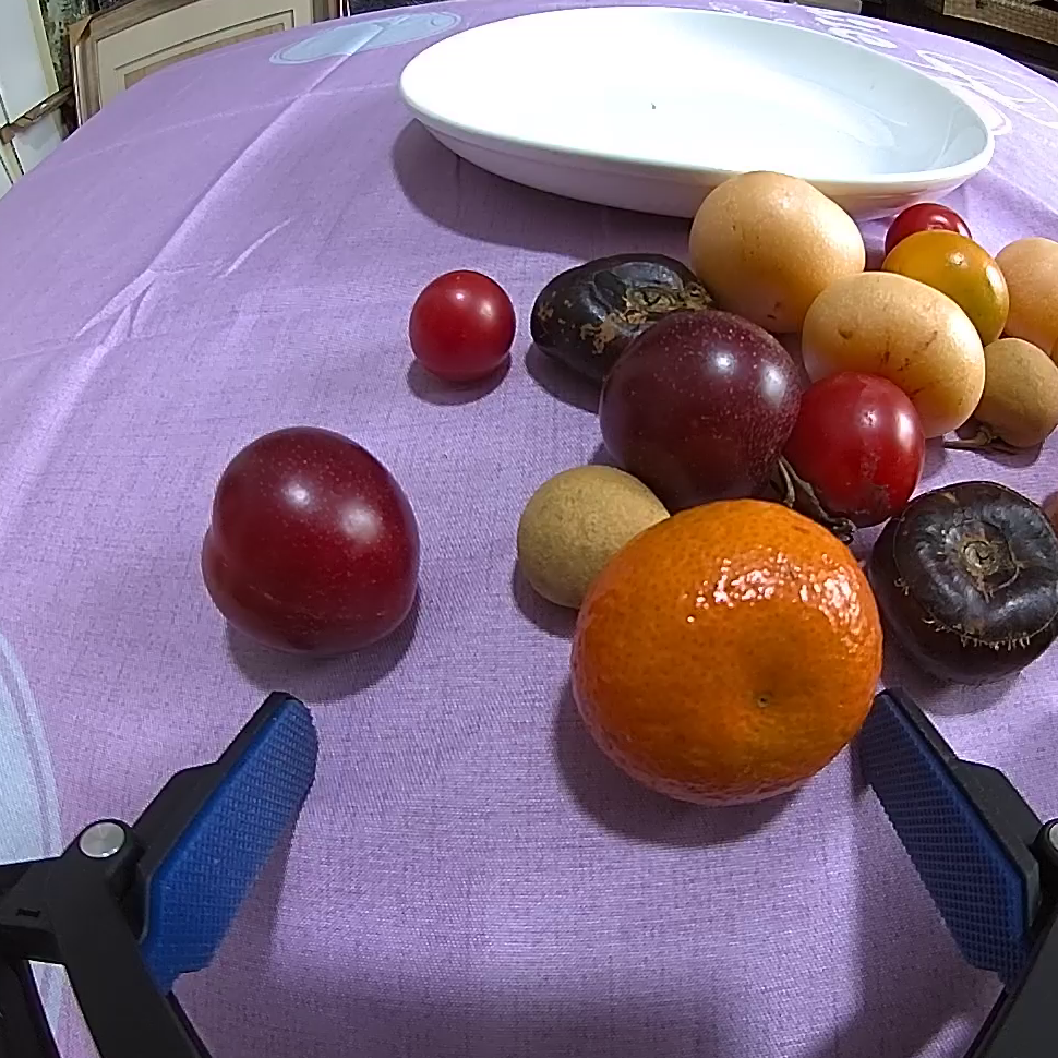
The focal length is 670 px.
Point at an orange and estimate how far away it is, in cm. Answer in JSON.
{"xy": [729, 652], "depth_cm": 8.3}
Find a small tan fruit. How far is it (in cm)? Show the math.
Location: (584, 515)
Opposite edges: (527, 578), (629, 474)
Size in pixels = sqrt((629 - 527)^2 + (578 - 474)^2) = 146 px
Real size ≈ 2.6 cm
Distance from the camera = focal length * real size / size in pixels = 670 * 2.6 / 146 = 11.9 cm
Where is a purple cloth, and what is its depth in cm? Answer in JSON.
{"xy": [499, 958], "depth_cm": 9.0}
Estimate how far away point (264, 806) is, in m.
0.088
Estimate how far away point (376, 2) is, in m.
1.022
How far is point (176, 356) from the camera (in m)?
0.180
